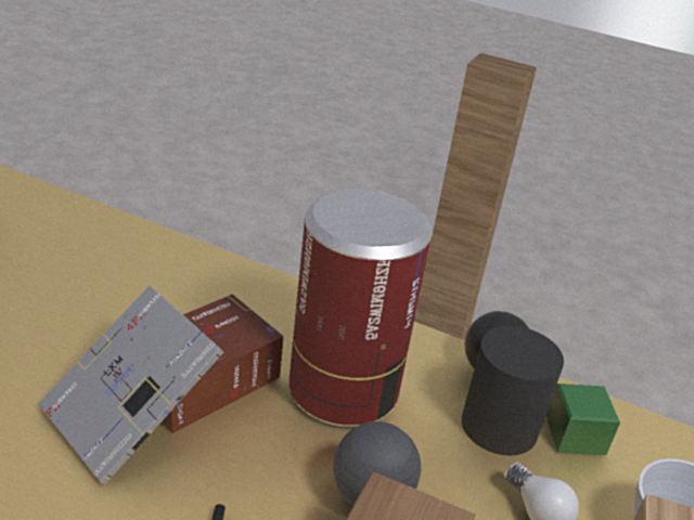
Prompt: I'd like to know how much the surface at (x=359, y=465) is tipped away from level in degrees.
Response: 50

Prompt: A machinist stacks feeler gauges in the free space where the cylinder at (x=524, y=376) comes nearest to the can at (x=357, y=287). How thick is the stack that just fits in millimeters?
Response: 38

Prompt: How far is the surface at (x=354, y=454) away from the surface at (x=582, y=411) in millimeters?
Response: 140

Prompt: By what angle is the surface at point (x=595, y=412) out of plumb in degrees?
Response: 89

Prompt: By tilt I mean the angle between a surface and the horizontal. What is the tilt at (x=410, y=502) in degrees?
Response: 0

